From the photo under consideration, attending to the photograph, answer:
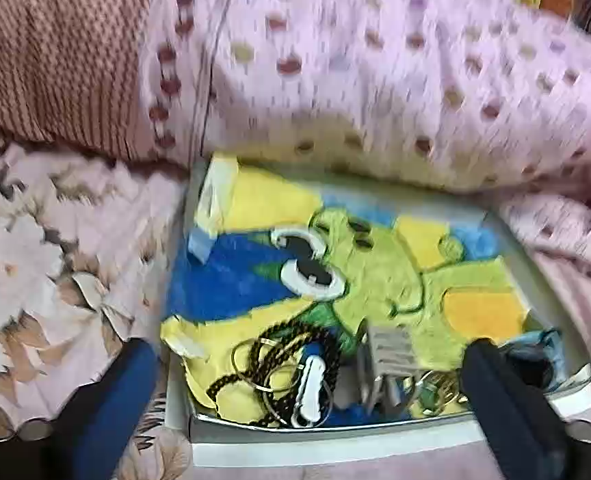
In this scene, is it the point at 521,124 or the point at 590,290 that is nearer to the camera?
the point at 521,124

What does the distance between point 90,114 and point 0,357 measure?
227mm

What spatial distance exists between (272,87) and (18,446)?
0.986 ft

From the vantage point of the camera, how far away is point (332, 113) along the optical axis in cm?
32.8

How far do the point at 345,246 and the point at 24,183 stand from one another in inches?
12.06

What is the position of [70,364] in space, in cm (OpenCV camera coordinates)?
(-13.4, 7.5, 21.8)

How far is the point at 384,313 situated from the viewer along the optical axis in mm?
331

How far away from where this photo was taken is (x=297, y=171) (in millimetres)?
394

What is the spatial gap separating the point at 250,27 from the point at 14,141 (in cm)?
26.1

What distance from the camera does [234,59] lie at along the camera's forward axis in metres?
0.307

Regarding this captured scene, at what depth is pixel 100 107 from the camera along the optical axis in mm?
329

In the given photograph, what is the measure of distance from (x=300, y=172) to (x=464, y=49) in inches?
7.86

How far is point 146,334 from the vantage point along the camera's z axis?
0.257 meters

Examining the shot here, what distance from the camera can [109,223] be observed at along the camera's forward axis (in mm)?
323

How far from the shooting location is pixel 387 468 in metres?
0.226

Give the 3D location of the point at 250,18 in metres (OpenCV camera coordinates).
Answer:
(-0.039, -0.184, 0.314)

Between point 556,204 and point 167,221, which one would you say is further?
point 556,204

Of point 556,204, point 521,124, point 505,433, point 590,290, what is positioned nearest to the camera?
point 505,433

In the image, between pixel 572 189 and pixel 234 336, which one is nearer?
pixel 234 336

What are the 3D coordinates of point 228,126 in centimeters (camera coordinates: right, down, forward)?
(-5.5, -9.3, 33.2)

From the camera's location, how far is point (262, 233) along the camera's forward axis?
365 millimetres

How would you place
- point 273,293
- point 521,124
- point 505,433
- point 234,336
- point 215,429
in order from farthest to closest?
1. point 521,124
2. point 273,293
3. point 234,336
4. point 215,429
5. point 505,433

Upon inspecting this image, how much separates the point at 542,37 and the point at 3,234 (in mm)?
577
